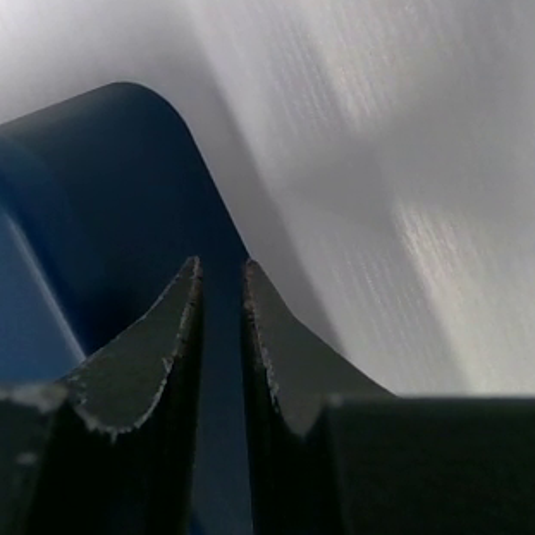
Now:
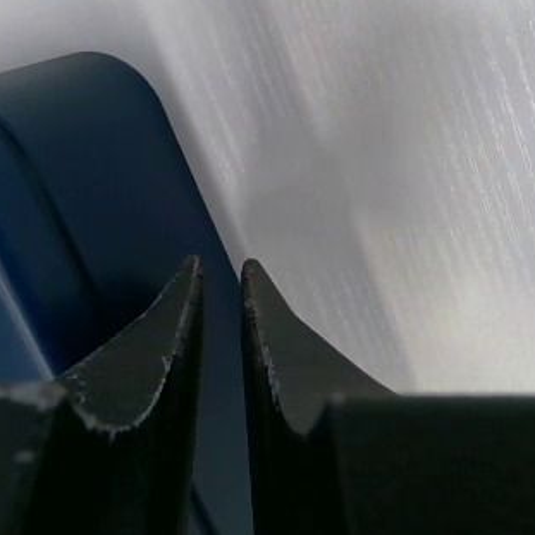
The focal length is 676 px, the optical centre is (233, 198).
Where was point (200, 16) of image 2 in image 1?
[240, 40]
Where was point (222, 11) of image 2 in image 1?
[261, 35]
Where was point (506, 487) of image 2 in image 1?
on the gripper
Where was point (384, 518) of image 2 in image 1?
on the gripper
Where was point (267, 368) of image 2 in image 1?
on the gripper
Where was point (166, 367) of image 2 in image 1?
on the gripper
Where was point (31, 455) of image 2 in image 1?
on the gripper
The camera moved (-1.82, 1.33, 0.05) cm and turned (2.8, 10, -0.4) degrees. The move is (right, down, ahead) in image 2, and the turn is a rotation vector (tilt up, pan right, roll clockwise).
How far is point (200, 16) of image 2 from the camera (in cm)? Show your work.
In image 1: (240, 40)
Lens distortion: small
Without the rotation = (240, 40) rotated by (-2.8, -10, 0.4) degrees = (123, 72)
Shift in x = 123 - 200 = -77 px
Pixels from centre = 123 - 233 = -110 px
Depth = (focal length × move right - pixels from centre × move ahead) / shift = (676 × (-1.82) - (-110) × 0.05) / (-77) = (-1230.32 - (-5.5)) / (-77) = -1224.82 / (-77) = 15.9 cm
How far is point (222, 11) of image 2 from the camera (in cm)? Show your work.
In image 1: (261, 35)
Lens distortion: small
Without the rotation = (261, 35) rotated by (-2.8, -10, 0.4) degrees = (144, 68)
Shift in x = 144 - 222 = -78 px
Pixels from centre = 144 - 233 = -89 px
Depth = (focal length × move right - pixels from centre × move ahead) / shift = (676 × (-1.82) - (-89) × 0.05) / (-78) = (-1230.32 - (-4.45)) / (-78) = -1225.87 / (-78) = 15.7 cm
